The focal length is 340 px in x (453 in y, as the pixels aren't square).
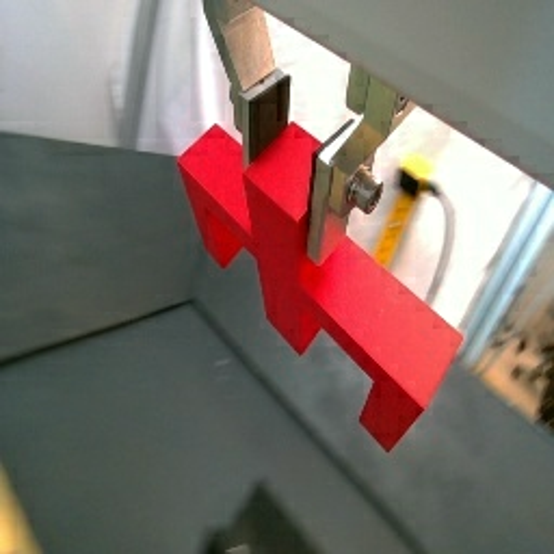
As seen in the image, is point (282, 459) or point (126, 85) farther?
point (126, 85)

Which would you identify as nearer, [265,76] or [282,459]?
[265,76]

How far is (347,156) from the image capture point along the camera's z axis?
0.11m

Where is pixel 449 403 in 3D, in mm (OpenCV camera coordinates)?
(258, 135, 485)

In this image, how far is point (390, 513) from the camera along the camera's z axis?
1.481 ft

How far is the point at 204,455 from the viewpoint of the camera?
0.41m

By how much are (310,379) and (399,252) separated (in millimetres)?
243

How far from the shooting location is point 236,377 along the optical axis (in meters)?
0.53

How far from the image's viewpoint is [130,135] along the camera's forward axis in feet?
3.11

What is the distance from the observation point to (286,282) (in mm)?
157

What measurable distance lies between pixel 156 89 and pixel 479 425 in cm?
87.9

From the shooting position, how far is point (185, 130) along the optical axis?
0.81 m

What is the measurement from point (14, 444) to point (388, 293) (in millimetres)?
376

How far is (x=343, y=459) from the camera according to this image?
19.07 inches

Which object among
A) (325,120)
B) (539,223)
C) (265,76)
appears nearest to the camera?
(265,76)

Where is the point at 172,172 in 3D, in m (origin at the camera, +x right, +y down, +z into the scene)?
(-0.178, -0.146, 0.611)

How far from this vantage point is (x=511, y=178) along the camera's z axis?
51.7cm

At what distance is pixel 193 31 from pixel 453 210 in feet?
2.02

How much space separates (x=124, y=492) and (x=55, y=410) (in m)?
0.11

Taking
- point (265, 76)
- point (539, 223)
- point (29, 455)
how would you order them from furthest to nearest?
point (539, 223)
point (29, 455)
point (265, 76)

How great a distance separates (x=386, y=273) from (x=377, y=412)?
0.05 meters

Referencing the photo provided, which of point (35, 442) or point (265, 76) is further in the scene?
point (35, 442)

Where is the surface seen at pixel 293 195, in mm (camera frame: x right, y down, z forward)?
(9, -24, 128)
